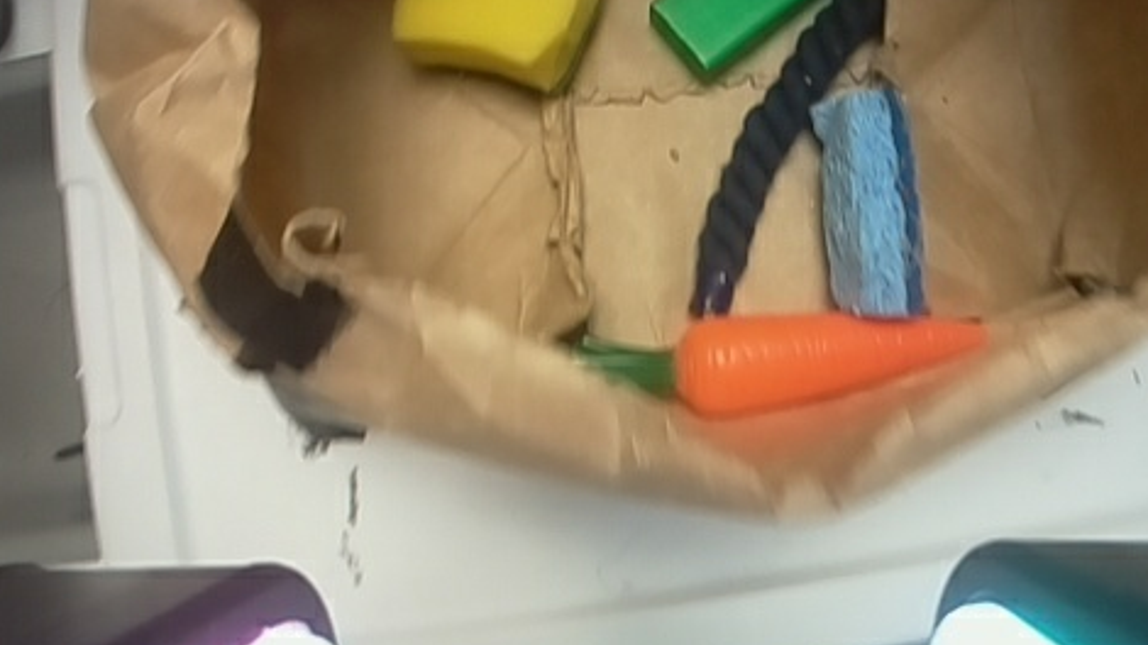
Question: Could you tell me whether the blue rough-textured rectangular sponge located at x=868, y=206 would fit into a gap 5.6cm wide?
Answer: yes

Question: Estimate the distance between the camera and the yellow curved sponge located at x=504, y=6.
Answer: The z-distance from the camera to the yellow curved sponge located at x=504, y=6 is 23.1cm.

Question: What's the depth to the crumpled brown paper bag?
Answer: The z-distance from the camera to the crumpled brown paper bag is 13.8cm.

Question: Between the yellow curved sponge located at x=504, y=6 and the orange plastic carrot located at x=819, y=362, how far is it?
Answer: The actual distance between the orange plastic carrot and the yellow curved sponge located at x=504, y=6 is close to 13.8cm.

